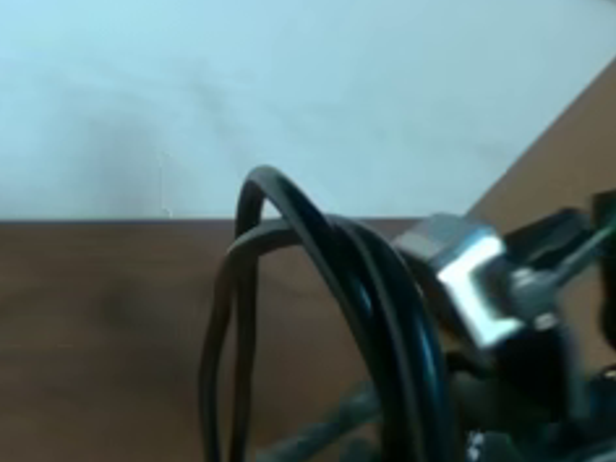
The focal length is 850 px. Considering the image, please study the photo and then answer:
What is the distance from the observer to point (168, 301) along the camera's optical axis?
0.738 m

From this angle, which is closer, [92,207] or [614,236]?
[614,236]

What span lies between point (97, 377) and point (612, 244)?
0.438m

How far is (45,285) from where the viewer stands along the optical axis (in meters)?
0.679

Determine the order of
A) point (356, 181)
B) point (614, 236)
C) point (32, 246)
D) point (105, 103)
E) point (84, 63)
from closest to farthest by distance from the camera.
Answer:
1. point (614, 236)
2. point (84, 63)
3. point (105, 103)
4. point (32, 246)
5. point (356, 181)

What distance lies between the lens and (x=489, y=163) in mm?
1038

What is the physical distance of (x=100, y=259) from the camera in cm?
72.7

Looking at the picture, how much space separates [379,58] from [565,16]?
0.233 m

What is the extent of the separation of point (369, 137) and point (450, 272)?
0.597 metres

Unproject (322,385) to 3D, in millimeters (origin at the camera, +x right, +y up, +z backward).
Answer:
(16, -137, -773)

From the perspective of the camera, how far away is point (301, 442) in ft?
1.080

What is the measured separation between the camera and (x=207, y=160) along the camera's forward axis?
2.498ft

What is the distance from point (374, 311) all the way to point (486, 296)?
0.620ft

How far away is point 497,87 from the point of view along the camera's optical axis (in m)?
0.905

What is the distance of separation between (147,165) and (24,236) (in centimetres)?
10.8

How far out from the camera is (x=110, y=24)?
1.936 feet

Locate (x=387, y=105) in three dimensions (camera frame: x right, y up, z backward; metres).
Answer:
(0.080, 0.124, -0.832)

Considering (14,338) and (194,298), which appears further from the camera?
(194,298)

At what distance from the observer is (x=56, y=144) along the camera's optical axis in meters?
0.656

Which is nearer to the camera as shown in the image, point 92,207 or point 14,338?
point 14,338

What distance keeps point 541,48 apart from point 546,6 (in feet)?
0.226

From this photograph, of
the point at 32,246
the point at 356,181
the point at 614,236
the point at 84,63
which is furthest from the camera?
the point at 356,181

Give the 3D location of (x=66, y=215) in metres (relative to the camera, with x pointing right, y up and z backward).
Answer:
(-0.194, 0.014, -0.728)
